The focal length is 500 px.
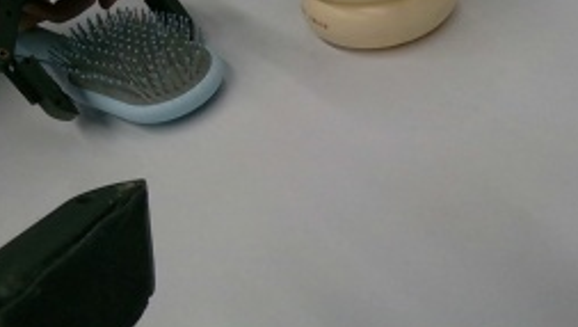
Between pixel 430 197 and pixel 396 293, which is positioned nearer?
pixel 396 293

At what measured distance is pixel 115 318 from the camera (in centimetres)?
7.7

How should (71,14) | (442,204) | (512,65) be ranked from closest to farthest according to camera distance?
(442,204) < (512,65) < (71,14)

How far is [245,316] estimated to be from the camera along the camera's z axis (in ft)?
0.686

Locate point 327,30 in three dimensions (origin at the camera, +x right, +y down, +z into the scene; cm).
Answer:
(2.5, -8.2, 30.4)

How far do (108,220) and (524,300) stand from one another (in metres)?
0.162

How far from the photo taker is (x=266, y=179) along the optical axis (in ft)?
0.846

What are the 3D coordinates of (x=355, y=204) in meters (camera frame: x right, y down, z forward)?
(0.032, 0.019, 0.232)

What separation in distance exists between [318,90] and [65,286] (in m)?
0.240

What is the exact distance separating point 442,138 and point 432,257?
6.9 centimetres

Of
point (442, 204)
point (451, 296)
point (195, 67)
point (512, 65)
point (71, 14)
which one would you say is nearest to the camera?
point (451, 296)

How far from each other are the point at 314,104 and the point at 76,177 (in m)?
0.142

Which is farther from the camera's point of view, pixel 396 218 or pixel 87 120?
pixel 87 120

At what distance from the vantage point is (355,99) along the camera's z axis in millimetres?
281

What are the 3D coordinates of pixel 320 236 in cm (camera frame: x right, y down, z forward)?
(1.5, 3.3, 22.5)

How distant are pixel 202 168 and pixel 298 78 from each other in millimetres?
81

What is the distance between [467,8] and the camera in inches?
12.26

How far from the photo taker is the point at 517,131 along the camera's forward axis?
0.771ft

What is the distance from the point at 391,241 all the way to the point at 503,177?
6.1cm

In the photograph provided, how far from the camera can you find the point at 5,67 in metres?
0.289

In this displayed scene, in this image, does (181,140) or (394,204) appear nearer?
(394,204)

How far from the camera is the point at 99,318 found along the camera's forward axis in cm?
7.3

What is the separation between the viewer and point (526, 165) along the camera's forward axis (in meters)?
0.221
